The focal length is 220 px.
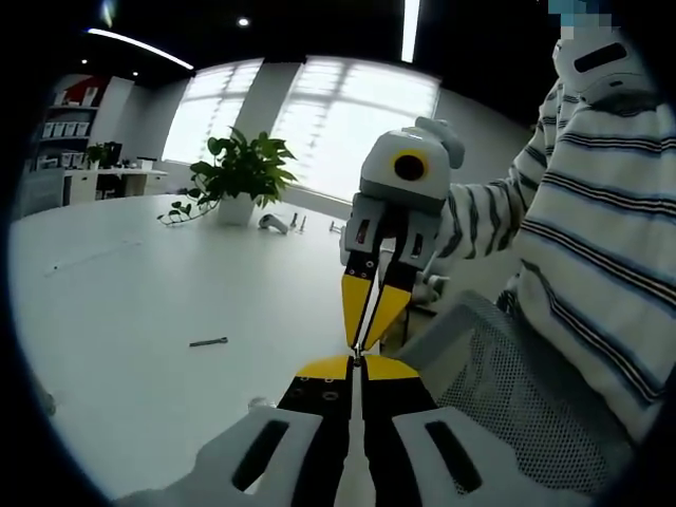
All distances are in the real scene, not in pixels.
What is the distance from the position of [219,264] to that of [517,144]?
306.4cm

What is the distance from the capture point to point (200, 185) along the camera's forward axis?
0.593 meters

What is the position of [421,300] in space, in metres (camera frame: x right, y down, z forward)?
(0.512, 0.309, 1.560)

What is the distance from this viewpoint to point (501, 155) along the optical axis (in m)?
1.976

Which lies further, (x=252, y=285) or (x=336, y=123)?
(x=336, y=123)

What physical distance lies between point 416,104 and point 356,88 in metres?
0.714

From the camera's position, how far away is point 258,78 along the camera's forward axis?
81.65 inches

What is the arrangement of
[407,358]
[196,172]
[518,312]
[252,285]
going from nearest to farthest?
1. [518,312]
2. [407,358]
3. [252,285]
4. [196,172]

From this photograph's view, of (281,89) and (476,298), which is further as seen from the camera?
(281,89)

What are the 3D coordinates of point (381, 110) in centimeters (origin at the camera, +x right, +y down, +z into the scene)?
(33.2, -163.9, 208.0)

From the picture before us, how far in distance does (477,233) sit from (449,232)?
0.055m

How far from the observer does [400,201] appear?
0.188 meters

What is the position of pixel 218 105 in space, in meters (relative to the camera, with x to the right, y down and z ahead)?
(-1.983, -2.270, 2.292)

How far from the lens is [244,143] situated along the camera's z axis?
662 millimetres

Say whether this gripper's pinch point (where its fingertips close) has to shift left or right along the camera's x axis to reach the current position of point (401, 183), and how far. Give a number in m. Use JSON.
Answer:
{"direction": "right", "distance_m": 0.037}

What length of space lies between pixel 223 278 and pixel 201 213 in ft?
1.564

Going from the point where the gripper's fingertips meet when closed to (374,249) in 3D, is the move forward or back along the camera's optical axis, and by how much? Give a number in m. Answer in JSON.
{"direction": "forward", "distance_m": 0.060}

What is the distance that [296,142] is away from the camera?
225.9 cm

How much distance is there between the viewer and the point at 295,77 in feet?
6.709

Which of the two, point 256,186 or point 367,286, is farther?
point 256,186

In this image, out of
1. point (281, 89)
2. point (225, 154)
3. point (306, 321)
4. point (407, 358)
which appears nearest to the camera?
point (407, 358)

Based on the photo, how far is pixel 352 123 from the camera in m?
2.151

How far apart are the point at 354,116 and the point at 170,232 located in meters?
2.298

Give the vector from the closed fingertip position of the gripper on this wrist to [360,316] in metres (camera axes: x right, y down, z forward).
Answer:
(0.002, -0.020, 0.029)

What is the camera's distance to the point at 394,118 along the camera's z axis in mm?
2092

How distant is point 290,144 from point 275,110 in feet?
1.781

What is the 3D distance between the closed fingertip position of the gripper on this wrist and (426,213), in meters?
0.139
